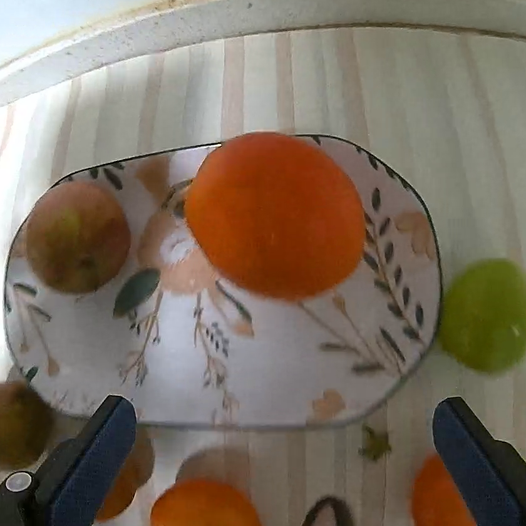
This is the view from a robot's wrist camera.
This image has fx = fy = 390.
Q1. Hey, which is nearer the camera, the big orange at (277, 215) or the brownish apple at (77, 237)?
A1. big orange

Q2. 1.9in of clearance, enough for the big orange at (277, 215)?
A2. no

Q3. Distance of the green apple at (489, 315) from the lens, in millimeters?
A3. 167

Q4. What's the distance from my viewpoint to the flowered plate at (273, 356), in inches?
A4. 8.4

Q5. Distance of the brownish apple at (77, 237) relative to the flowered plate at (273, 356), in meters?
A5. 0.122

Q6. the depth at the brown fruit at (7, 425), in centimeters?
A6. 19.3

